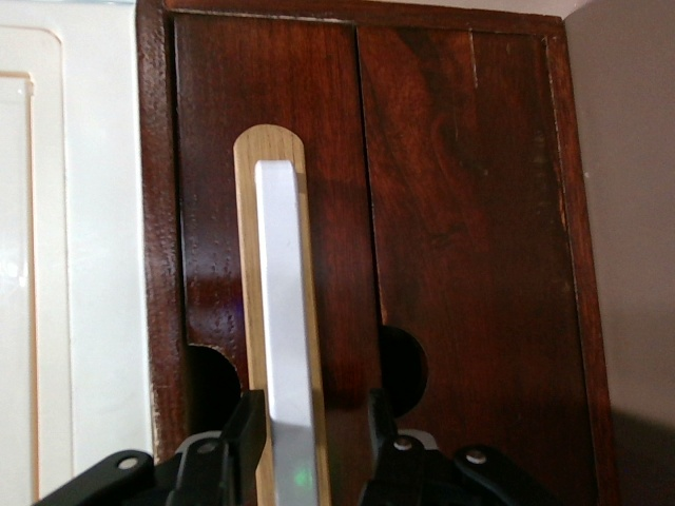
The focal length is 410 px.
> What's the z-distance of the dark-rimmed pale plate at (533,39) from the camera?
not in the image
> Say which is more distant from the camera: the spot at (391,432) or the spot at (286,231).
the spot at (286,231)
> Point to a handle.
(288,337)
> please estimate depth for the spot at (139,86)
16.8 cm
